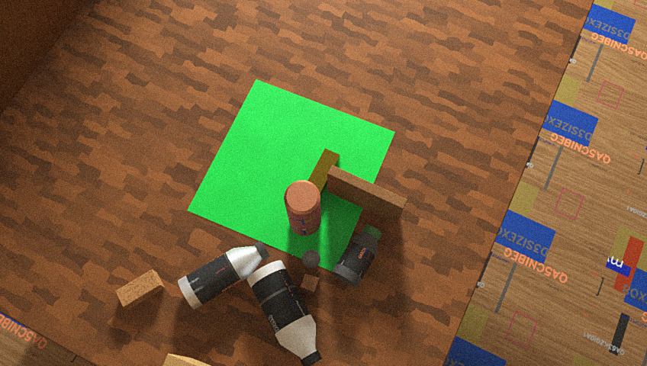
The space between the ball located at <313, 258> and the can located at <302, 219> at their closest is 0.026 m.
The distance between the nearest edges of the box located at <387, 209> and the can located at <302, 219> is 0.037 m.
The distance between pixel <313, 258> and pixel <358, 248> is 0.074 m.
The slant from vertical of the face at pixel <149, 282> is 90 degrees.
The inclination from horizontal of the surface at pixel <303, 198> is 0 degrees.
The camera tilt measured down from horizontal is 71 degrees.
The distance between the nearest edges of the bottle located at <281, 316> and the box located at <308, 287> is 0.005 m.
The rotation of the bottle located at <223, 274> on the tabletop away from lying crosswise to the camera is 31 degrees.
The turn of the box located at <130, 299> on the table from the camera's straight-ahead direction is 59 degrees.
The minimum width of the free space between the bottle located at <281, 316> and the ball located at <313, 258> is 0.030 m.
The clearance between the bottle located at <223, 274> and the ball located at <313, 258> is 0.051 m.
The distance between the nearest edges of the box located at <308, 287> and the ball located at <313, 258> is 0.016 m.
